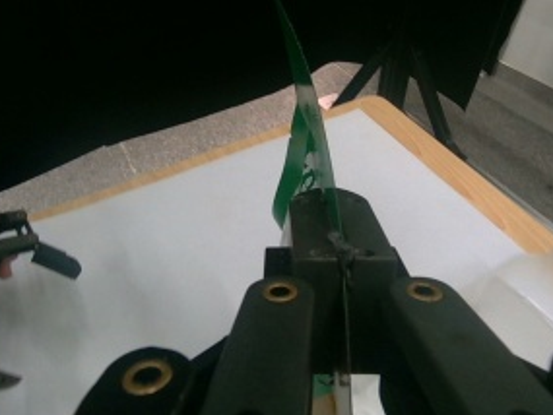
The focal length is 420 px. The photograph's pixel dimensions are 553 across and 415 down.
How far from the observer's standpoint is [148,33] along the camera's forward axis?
3.477 ft

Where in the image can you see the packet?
(301,152)

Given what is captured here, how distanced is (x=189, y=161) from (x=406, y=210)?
0.893 ft

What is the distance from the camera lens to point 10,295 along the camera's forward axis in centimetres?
41.8

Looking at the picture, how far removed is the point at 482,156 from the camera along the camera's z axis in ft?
4.912

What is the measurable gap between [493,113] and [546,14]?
15.75 inches

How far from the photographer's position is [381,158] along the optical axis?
1.718ft

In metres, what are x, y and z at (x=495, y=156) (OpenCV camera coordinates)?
(0.792, -0.186, 1.493)

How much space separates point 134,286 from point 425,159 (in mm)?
380

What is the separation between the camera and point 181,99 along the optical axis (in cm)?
129.2

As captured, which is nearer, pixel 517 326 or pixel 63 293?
pixel 517 326

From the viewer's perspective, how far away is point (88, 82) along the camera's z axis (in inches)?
42.42

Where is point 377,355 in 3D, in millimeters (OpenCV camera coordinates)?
(19, 28, 79)

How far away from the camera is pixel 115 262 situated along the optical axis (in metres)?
0.437

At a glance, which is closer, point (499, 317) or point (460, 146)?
point (499, 317)

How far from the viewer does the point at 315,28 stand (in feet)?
4.452

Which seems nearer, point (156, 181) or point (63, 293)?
point (63, 293)

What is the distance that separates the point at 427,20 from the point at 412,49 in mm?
105
